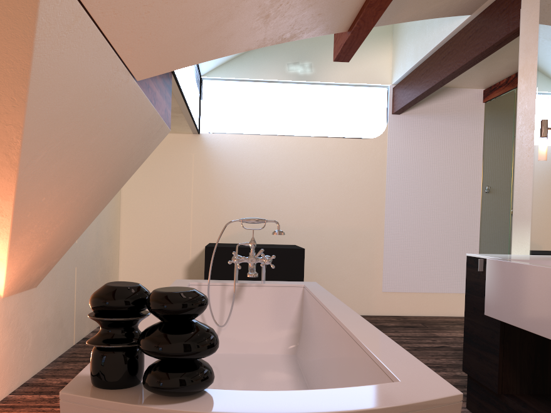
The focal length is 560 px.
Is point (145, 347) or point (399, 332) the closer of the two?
point (145, 347)

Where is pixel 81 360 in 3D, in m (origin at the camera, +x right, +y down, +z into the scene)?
(-1.35, 1.07, 3.80)

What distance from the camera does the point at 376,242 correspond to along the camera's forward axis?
6029 mm

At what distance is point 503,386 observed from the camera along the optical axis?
8.56 ft

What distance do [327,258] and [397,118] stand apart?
67.1 inches

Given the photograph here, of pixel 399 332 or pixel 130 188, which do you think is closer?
pixel 399 332

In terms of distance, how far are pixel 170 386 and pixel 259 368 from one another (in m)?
1.69

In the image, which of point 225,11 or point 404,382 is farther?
point 225,11

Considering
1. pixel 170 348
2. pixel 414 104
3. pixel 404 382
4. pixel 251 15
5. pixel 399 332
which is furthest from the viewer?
pixel 414 104

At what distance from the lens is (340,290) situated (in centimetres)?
600

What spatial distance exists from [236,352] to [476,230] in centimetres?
404

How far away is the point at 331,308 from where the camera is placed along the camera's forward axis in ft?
7.25

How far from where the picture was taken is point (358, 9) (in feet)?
9.36

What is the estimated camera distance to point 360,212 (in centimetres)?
603

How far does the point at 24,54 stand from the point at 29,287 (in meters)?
2.17

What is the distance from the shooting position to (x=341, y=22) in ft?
9.72

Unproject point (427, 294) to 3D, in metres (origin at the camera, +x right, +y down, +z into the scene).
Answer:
(1.67, 0.97, 6.07)

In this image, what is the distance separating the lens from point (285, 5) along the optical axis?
2.34 m

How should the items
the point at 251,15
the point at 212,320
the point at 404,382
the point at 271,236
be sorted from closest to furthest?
the point at 404,382 < the point at 251,15 < the point at 212,320 < the point at 271,236

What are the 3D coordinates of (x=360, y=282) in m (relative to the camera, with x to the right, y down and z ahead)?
(0.93, 0.83, 6.01)

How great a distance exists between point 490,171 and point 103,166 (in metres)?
4.46

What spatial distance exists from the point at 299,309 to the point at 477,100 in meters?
4.17

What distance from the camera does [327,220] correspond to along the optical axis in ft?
19.7
